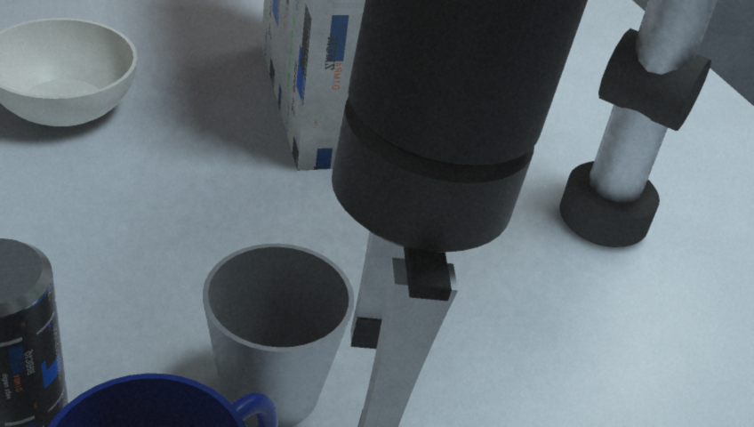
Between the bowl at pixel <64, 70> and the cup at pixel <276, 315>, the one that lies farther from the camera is the bowl.
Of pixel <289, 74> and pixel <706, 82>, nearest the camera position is pixel <289, 74>.
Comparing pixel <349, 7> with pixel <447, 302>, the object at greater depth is pixel <349, 7>.
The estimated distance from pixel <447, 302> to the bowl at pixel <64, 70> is 57.2 centimetres.
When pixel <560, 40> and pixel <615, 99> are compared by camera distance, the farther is pixel <615, 99>.
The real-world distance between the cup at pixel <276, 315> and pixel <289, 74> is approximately 24.2 centimetres.
